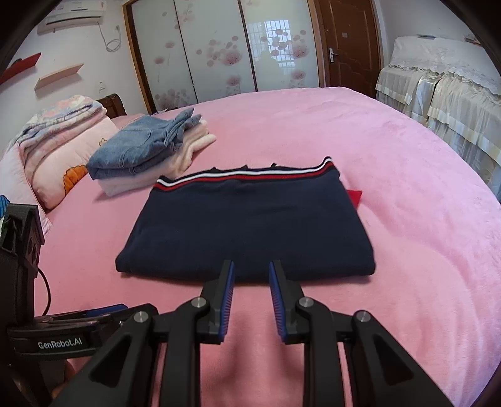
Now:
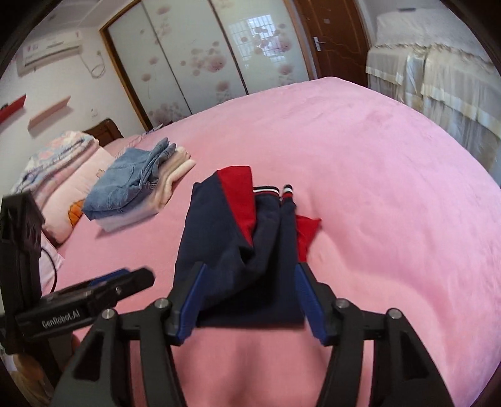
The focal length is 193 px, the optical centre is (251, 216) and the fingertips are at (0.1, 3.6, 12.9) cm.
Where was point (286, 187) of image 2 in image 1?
[327, 158]
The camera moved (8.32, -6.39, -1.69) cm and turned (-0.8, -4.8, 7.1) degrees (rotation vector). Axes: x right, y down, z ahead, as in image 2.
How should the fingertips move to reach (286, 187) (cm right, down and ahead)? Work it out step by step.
Same point in image 1: (327, 158)
Lens distortion: too large to triangulate
Estimated depth ≈ 28.5 cm
Right of the camera = (x - centre x) · depth / focal length = (286 - 251) · 28.5 / 193 = 5.2 cm
Down from the camera = (y - centre y) · depth / focal length = (187 - 216) · 28.5 / 193 = -4.3 cm
From the fingertips = (right, down, depth) - fingertips = (5.2, -4.3, 28.5) - (0.1, 3.6, 12.9) = (5.1, -7.9, 15.6) cm
Between the fingers? no
